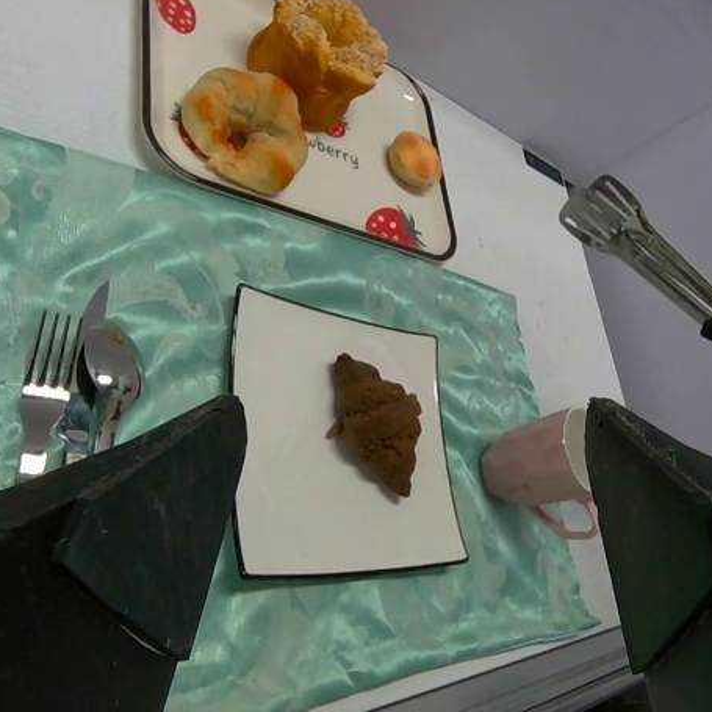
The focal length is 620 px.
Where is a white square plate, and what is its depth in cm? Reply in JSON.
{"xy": [312, 517], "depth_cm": 44.8}
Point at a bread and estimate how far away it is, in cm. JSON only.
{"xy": [412, 157], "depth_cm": 67.5}
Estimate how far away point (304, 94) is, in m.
0.571
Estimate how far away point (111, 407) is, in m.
0.383
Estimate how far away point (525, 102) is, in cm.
88.8
